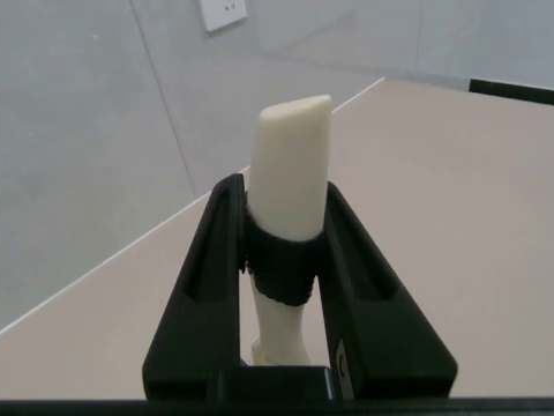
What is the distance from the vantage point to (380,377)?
0.199 feet

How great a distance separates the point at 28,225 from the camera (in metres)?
0.484

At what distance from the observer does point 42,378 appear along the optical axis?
1.495 feet

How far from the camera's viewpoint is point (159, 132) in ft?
1.818

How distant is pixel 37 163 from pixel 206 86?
0.260 metres

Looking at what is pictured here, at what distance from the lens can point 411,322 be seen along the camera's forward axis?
71 mm

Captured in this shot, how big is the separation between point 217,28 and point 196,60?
0.055m

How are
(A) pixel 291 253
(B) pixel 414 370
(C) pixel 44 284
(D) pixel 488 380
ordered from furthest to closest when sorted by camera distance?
1. (C) pixel 44 284
2. (D) pixel 488 380
3. (A) pixel 291 253
4. (B) pixel 414 370

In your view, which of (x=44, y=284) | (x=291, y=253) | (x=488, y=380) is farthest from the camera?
(x=44, y=284)

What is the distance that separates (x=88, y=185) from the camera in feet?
1.690

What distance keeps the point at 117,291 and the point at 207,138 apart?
279 mm

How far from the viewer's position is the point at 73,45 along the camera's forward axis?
42.3 centimetres

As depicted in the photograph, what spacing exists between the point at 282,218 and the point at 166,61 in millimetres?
493

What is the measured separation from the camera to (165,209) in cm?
63.5

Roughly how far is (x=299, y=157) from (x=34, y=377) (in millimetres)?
542

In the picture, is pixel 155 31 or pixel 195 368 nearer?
pixel 195 368

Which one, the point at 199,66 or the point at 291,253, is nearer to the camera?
the point at 291,253

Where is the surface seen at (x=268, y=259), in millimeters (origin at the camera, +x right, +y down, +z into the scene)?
(-2, 13, 95)

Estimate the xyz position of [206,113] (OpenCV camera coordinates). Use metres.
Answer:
(-0.113, -0.149, 0.594)

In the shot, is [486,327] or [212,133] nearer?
[486,327]

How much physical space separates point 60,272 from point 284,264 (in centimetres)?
56.2

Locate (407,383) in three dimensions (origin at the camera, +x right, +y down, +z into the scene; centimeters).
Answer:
(2.1, 2.8, 6.1)

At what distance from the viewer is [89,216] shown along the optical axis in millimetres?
540
